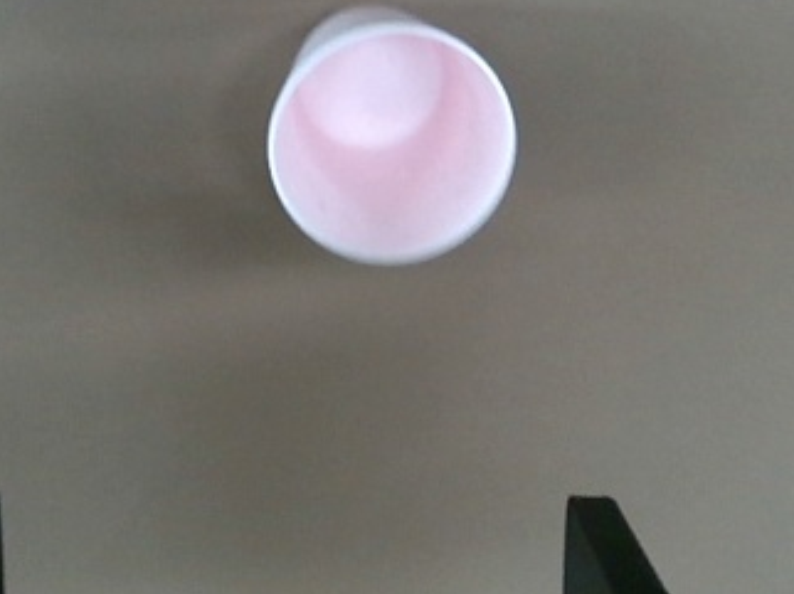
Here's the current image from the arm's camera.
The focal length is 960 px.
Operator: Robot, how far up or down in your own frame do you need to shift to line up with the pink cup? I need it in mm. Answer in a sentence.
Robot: In the gripper's frame, the pink cup's up/down displacement from the approach line is 57 mm up.
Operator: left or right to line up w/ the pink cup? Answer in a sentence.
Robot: For alignment with the pink cup, the direction of travel is right.
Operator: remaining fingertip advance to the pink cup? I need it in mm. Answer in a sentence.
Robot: Projected onto the approach axis, the distance from the fingertips to the pink cup comes to 211 mm.
